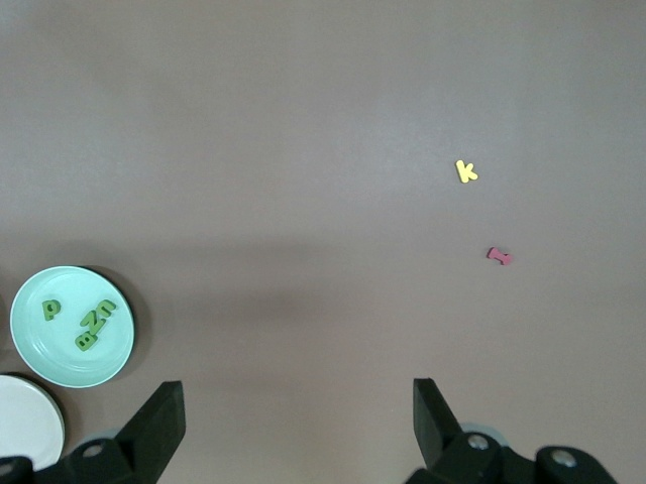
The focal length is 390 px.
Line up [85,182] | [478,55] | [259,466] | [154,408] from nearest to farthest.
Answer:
[154,408]
[478,55]
[85,182]
[259,466]

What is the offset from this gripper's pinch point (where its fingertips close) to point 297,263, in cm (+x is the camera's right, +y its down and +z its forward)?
(-3.2, -2.9, 43.5)

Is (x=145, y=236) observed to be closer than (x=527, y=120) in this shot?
No

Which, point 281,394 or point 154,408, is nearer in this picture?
point 154,408

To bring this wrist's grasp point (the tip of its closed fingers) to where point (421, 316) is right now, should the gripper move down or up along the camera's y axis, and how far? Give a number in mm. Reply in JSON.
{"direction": "down", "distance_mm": 52}

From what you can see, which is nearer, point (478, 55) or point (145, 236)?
point (478, 55)

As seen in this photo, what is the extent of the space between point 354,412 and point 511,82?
0.551m

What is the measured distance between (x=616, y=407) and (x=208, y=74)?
0.802m

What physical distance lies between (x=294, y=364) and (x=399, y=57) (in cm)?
48.7

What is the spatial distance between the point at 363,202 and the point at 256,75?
0.242 m

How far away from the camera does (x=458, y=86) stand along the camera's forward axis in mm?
553

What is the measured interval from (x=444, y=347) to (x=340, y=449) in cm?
24.0

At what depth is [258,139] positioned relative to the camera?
578mm

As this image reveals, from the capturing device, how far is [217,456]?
64.9 cm

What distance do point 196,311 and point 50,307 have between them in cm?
23.4

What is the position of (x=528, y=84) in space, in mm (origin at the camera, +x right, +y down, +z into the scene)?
(287, -226, 547)

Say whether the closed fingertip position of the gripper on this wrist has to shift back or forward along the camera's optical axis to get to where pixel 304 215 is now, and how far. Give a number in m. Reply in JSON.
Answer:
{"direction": "forward", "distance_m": 0.425}

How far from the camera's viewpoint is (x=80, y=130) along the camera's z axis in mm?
591

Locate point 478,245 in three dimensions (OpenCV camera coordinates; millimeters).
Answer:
(229, 3, 580)

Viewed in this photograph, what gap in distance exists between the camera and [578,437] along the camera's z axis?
2.004ft

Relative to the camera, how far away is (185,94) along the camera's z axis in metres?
0.575

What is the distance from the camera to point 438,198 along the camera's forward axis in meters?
0.575

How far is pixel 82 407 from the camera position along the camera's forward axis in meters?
0.650

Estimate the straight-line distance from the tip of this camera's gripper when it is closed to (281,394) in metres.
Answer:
0.503

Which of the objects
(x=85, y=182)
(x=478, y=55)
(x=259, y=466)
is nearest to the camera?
(x=478, y=55)

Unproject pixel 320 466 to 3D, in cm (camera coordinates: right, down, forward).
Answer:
(-0.8, 36.9, 64.1)

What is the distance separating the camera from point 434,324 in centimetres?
59.9
